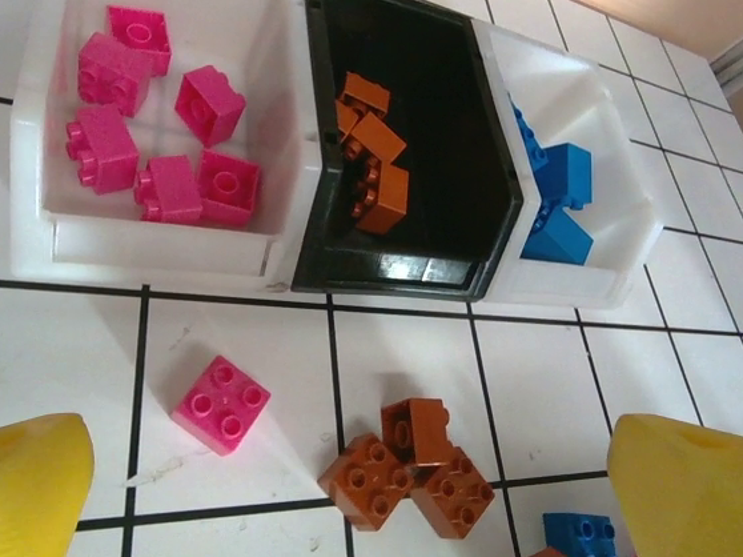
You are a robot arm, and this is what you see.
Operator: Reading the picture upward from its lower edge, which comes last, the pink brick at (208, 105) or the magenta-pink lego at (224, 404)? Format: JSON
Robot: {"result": "the pink brick"}
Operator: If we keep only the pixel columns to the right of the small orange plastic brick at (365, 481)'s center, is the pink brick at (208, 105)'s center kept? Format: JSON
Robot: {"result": "no"}
